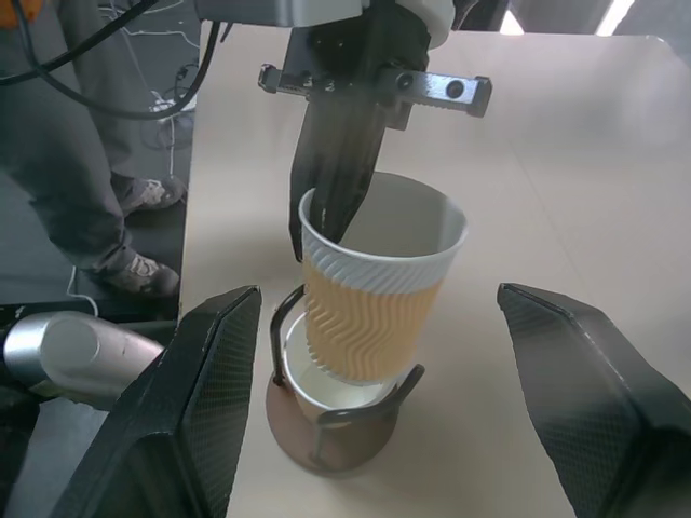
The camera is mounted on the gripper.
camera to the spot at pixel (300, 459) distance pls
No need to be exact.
31 cm

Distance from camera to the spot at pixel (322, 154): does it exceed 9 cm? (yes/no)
Yes

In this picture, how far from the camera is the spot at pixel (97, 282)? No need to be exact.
117 cm

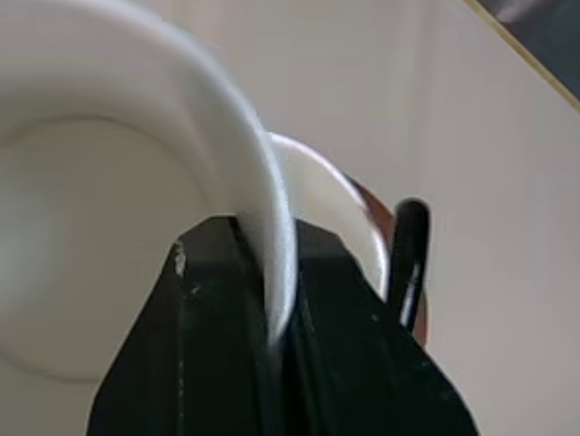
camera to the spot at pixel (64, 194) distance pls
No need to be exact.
14 cm

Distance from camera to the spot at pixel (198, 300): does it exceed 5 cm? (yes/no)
Yes

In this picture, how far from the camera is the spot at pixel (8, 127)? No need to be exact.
12 cm

